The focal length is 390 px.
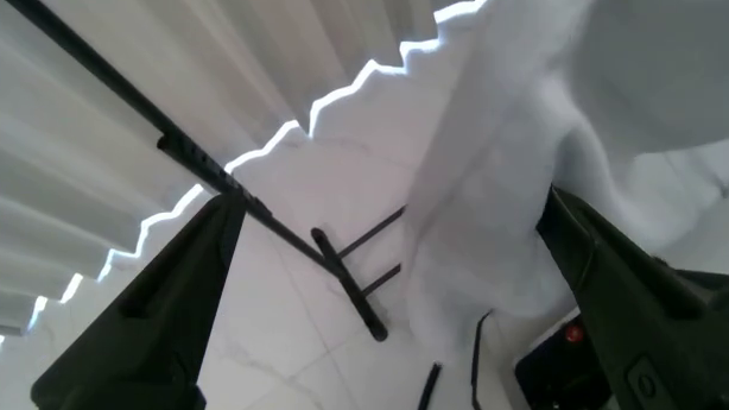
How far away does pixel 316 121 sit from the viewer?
144.7 centimetres

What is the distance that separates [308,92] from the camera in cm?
140.5

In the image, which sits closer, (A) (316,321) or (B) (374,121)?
(A) (316,321)

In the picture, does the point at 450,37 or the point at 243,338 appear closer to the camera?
the point at 243,338

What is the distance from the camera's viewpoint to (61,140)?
1.07 meters

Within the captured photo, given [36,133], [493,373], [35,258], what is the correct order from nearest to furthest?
[493,373] → [36,133] → [35,258]

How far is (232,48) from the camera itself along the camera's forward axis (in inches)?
45.34

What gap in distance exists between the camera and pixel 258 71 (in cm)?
123.0

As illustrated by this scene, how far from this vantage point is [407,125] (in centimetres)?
134.1

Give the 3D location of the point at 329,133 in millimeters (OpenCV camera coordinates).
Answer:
(-129, -258, 1410)

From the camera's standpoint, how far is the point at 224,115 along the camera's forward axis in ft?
4.28

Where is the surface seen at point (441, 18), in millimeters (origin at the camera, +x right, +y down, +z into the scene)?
(285, -698, 1456)

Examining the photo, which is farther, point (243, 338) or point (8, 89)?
point (243, 338)

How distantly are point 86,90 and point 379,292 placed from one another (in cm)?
95.1

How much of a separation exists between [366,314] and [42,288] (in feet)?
3.89

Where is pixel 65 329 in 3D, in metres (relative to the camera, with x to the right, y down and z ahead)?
(-1.079, 0.450, 1.364)

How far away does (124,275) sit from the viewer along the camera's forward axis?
139.4 centimetres

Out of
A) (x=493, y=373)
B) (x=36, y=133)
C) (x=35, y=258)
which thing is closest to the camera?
(x=493, y=373)

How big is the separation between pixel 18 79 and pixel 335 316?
3.236 ft

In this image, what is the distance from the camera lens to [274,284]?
1213 millimetres

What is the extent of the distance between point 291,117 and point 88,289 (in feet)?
3.25

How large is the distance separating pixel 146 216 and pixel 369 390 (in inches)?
40.48

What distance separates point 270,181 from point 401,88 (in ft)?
1.91
